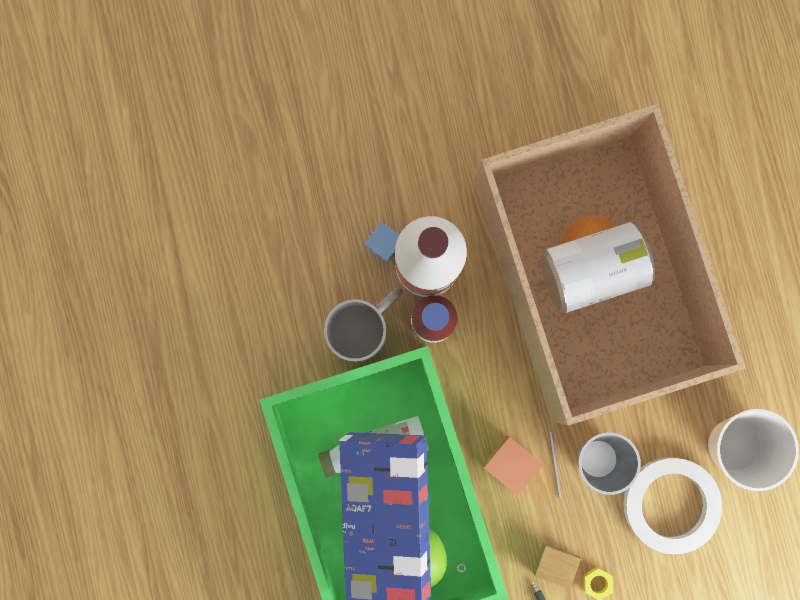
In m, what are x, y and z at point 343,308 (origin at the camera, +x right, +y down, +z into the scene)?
(-0.067, 0.010, 1.752)

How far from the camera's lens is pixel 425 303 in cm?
165.4

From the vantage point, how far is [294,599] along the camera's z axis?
1744 millimetres

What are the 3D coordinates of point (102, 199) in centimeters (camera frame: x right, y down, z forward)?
(-35.4, -12.0, 176.9)

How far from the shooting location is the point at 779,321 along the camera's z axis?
5.780 feet

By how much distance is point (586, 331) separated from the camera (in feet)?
5.77

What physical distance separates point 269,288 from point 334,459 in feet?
0.72

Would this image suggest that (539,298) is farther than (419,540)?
Yes

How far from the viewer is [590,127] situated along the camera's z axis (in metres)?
1.60

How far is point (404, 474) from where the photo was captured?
161.5 centimetres

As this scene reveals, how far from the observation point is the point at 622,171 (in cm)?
176.8

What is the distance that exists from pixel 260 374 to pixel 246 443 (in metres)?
0.08

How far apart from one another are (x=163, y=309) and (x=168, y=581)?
320mm

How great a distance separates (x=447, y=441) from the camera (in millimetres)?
1730

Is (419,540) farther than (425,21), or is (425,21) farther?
(425,21)

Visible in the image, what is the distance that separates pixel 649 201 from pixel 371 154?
13.21 inches

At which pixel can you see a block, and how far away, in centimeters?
(382,242), 173.3 centimeters

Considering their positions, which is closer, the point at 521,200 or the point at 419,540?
the point at 419,540
